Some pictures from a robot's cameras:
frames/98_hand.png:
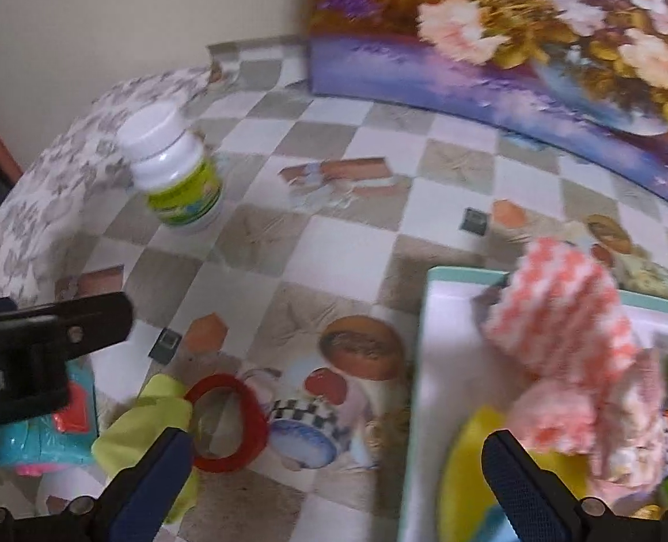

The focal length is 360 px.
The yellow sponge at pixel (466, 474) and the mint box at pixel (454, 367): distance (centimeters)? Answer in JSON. {"value_cm": 7.0}
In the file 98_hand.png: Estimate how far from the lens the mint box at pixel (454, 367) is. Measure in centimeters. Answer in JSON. {"value_cm": 19.5}
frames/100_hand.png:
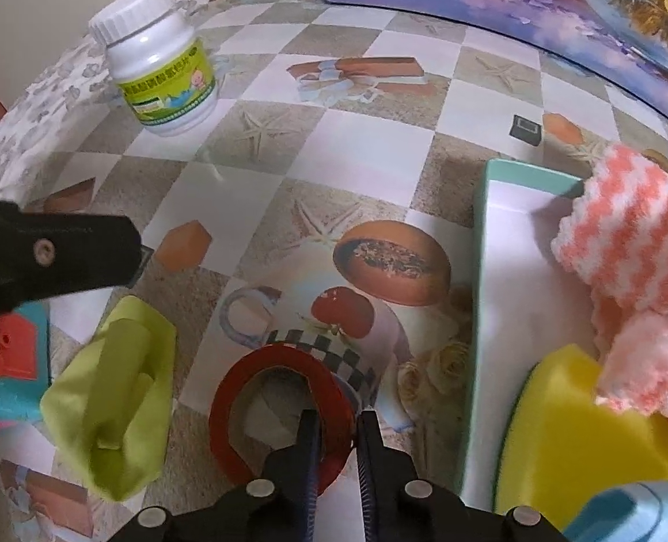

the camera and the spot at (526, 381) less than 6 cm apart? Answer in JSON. {"value": false}
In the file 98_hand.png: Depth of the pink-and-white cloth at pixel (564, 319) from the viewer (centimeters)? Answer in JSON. {"value_cm": 16.3}
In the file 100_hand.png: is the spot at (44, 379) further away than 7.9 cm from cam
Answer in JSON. {"value": true}
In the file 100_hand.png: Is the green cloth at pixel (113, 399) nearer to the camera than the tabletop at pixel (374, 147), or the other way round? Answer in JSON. {"value": "green cloth"}
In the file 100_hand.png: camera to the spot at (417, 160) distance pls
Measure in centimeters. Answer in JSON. {"value_cm": 18.2}
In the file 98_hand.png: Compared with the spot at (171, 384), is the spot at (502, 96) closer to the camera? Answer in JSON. {"value": false}
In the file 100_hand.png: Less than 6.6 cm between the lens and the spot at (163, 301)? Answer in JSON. {"value": false}
